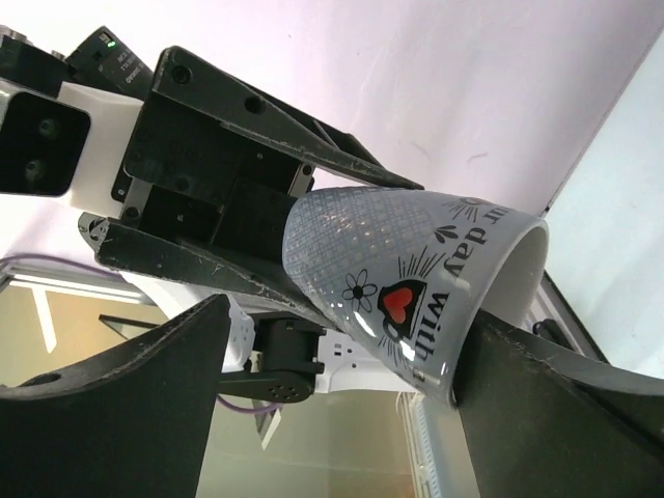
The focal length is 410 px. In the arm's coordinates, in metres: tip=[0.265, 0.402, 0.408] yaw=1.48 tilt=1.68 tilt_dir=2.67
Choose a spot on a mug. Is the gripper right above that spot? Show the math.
Mug: pixel (399, 267)
Spot straight below the gripper: (333, 297)
Error right in the image ≈ 0.029 m
Error up in the image ≈ -0.017 m (measured in the arm's xy plane; from this camera angle, the point appears above the landing spot)
Image right, in the arm's axes = (cos(yaw), sin(yaw)) = (cos(1.48), sin(1.48)) = (0.091, 0.996)
Image up, in the arm's axes = (-sin(yaw), cos(yaw)) = (-0.996, 0.091)
Move = error right × image right + error up × image up = 0.029 × (0.091, 0.996) + (-0.017) × (-0.996, 0.091) = (0.020, 0.027) m
Goal = tip + move = (0.265, 0.402) + (0.020, 0.027) = (0.285, 0.429) m
Distance to move = √(0.020² + 0.027²) = 0.034 m
Lined up (within 0.02 m)? 0.034 ≥ 0.02, so no
